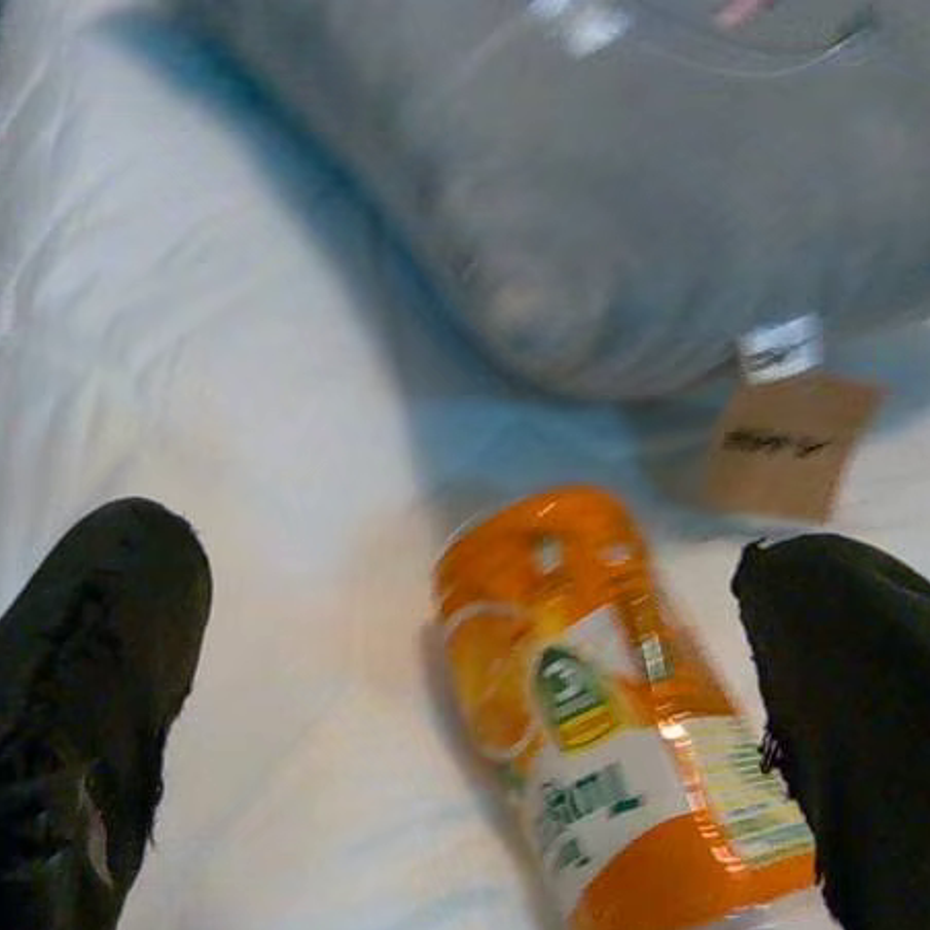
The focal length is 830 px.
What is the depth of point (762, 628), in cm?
9.9
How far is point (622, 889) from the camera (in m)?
0.163
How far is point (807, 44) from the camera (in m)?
0.237
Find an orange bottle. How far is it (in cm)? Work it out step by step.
Location: (618, 721)
Edges: (521, 827), (744, 720)
Apparent size = sqrt((744 - 521)^2 + (827 - 720)^2) = 247 px
Physical size: about 5.3 cm
Distance = focal length * physical size / apparent size = 830 * 5.3 / 247 = 17.8 cm
